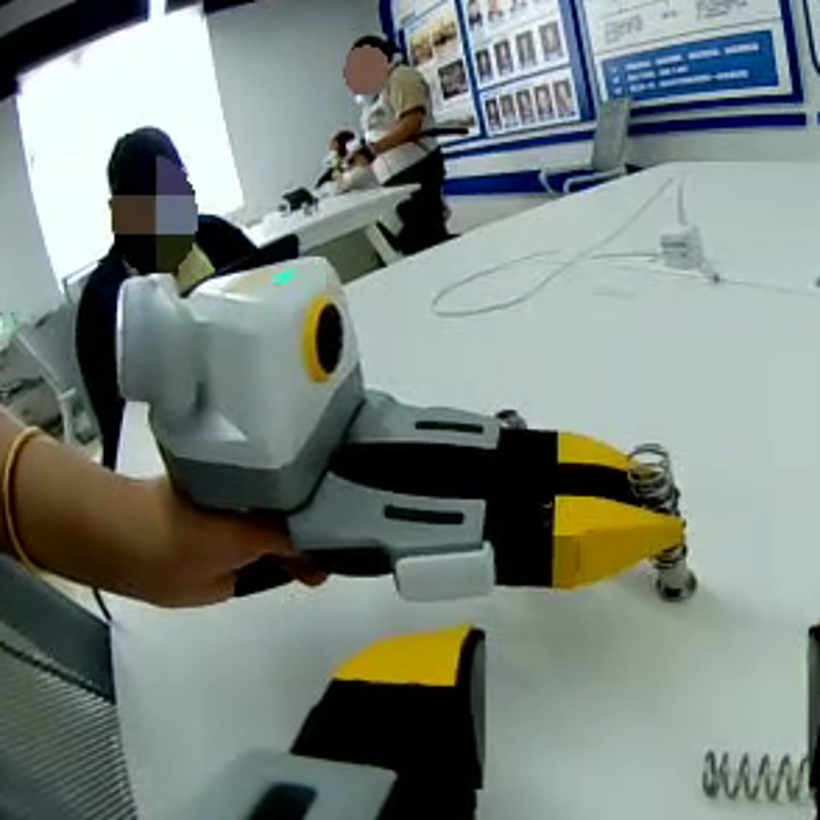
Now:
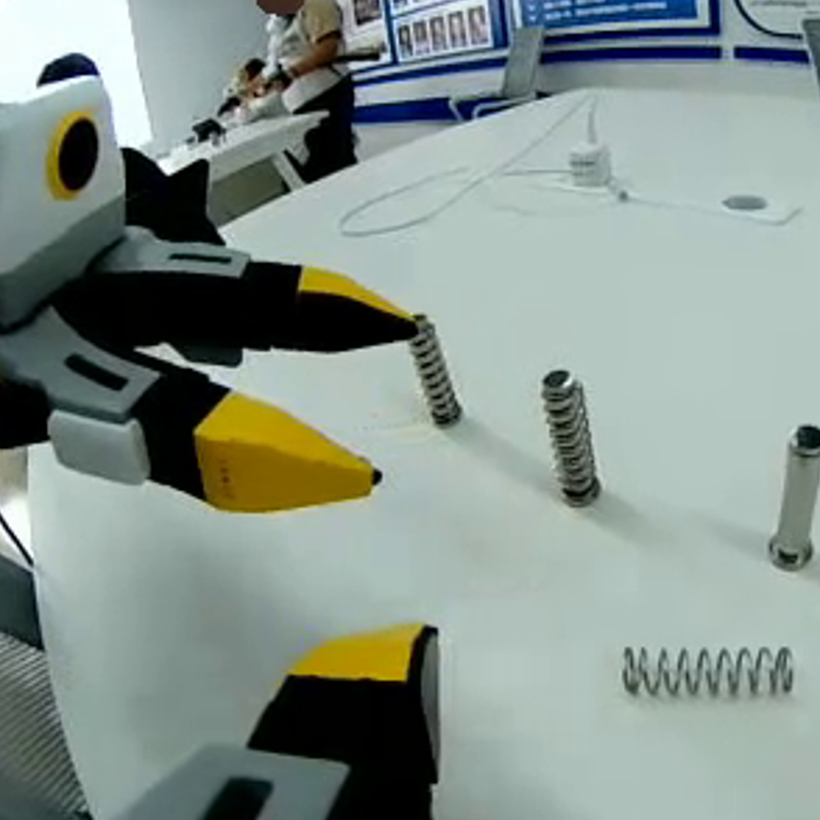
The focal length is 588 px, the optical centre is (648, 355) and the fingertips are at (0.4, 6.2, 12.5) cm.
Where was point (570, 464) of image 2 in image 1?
[664, 564]
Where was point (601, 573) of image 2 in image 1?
[691, 674]
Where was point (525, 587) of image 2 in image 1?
[615, 687]
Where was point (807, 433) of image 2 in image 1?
out of view
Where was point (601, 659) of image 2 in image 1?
[684, 763]
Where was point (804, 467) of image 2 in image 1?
out of view
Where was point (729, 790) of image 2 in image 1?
out of view
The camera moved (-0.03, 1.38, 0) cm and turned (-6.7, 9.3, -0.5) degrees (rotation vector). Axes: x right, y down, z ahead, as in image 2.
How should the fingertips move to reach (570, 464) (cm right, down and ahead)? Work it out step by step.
Same point in image 1: (664, 564)
Lens distortion: too large to triangulate
Depth ≈ 22.3 cm
Right of the camera = (x − centre x) × depth ÷ focal length = (570 − 648) × 22.3 ÷ 588 = -3.0 cm
Down from the camera = (y − centre y) × depth ÷ focal length = (464 − 355) × 22.3 ÷ 588 = 4.1 cm
From the fingertips = (right, down, depth) − fingertips = (-3.0, 4.1, 22.3) − (0.4, 6.2, 12.5) = (-3.4, -2.1, 9.8) cm
Is that point where the fingertips would close? no
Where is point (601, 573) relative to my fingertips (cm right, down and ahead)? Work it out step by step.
Same point in image 1: (691, 674)
Lens distortion: too large to triangulate
Depth ≈ 20.3 cm
Right of the camera ≈ -1.7 cm
Down from the camera ≈ 7.9 cm
From the fingertips = (right, down, depth) − fingertips = (-1.7, 7.9, 20.3) − (0.4, 6.2, 12.5) = (-2.1, 1.7, 7.8) cm
Is that point where the fingertips would close? no
